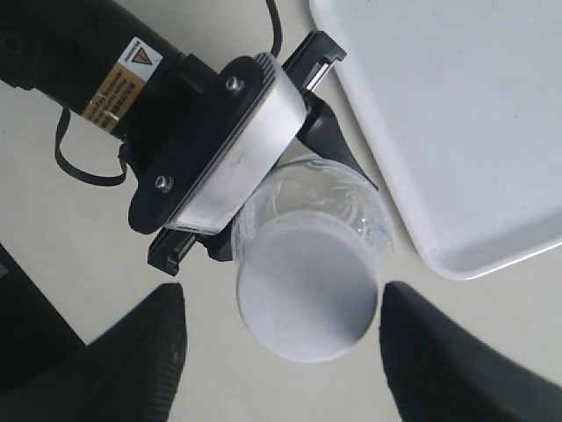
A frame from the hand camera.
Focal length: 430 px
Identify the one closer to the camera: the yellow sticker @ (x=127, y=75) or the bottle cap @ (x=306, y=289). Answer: bottle cap
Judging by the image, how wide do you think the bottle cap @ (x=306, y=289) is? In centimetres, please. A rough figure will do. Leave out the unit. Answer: 4
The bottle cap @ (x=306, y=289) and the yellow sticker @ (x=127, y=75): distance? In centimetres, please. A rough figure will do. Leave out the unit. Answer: 14
